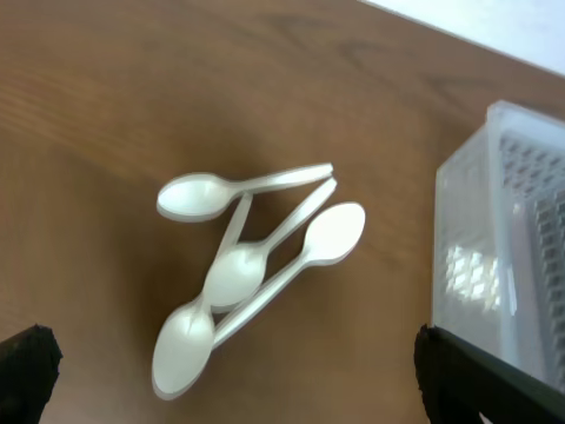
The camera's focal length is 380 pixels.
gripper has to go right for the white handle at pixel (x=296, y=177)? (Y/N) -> Y
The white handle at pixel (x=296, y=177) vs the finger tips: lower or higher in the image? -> higher
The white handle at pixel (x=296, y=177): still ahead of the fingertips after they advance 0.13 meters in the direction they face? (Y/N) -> Y
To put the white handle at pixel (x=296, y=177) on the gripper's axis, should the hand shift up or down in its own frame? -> down
